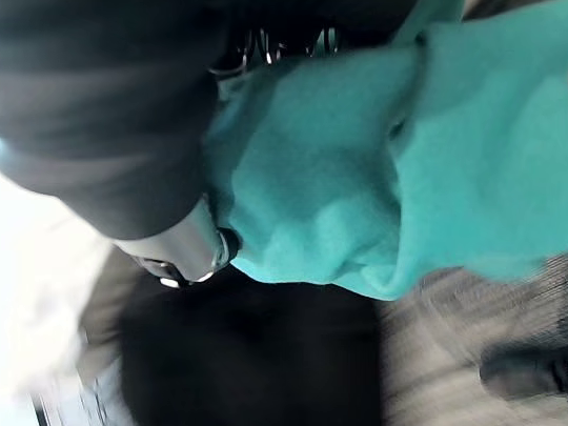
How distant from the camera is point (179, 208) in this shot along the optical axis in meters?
0.091

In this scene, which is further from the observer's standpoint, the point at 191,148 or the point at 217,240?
the point at 217,240

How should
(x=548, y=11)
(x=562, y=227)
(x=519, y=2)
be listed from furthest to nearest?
(x=519, y=2) > (x=562, y=227) > (x=548, y=11)

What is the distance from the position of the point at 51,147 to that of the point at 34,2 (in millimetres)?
29

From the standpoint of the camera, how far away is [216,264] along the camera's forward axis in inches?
4.44

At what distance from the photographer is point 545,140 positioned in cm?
11.2

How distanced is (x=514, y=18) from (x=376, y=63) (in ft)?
0.122

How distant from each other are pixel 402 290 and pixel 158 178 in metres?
0.096

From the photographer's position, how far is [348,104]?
0.098m

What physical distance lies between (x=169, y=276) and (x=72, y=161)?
55 mm

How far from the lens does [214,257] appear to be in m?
0.110

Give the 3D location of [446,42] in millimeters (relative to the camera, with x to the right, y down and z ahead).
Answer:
(45, -48, 92)

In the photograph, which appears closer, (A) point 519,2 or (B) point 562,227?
(B) point 562,227

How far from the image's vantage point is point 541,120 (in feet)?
0.324

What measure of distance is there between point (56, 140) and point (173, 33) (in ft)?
0.102

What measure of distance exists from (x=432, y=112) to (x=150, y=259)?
98 mm

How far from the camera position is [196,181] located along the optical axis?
0.091 meters

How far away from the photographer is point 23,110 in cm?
5.3

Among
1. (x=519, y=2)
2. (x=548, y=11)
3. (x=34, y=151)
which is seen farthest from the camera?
(x=519, y=2)

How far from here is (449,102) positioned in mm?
94

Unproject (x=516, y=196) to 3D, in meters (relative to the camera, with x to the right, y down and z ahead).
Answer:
(0.088, -0.006, 0.126)

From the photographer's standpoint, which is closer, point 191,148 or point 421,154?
point 191,148

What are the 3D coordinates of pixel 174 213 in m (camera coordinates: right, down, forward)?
(-0.032, 0.000, 0.091)
